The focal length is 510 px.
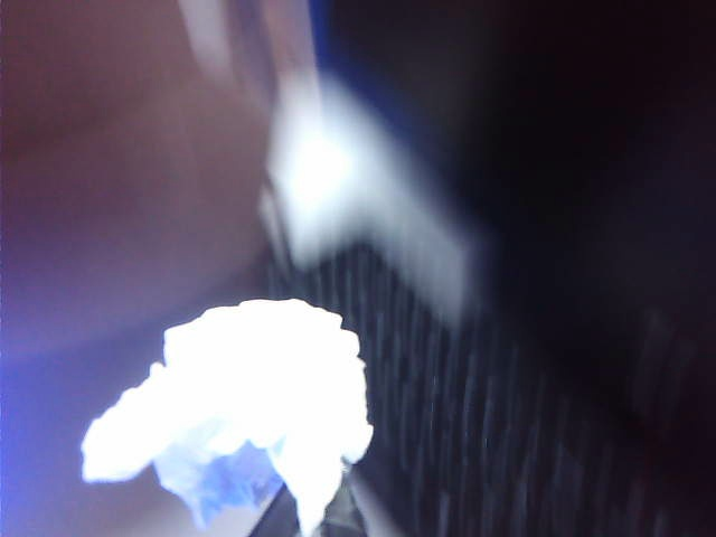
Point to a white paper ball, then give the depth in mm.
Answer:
(253,396), 109 mm

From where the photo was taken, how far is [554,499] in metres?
0.337

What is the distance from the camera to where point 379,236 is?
45.0 cm

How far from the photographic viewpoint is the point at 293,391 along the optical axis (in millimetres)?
112

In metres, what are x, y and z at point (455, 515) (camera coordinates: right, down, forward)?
(0.058, 0.157, 0.323)

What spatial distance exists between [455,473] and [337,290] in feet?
0.532

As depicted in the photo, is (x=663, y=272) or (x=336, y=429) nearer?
(x=336, y=429)

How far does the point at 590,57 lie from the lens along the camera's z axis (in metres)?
0.238

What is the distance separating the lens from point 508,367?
39.1 cm

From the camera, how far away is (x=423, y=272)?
434 millimetres

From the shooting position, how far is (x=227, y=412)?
0.354ft

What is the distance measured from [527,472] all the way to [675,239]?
0.604 ft

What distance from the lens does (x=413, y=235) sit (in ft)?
1.475

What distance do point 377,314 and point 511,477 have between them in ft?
0.486

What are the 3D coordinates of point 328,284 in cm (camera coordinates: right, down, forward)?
(-3.0, 1.5, 41.6)

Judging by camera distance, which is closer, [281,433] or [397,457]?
[281,433]

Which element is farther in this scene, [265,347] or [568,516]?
[568,516]

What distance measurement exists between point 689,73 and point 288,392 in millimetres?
212
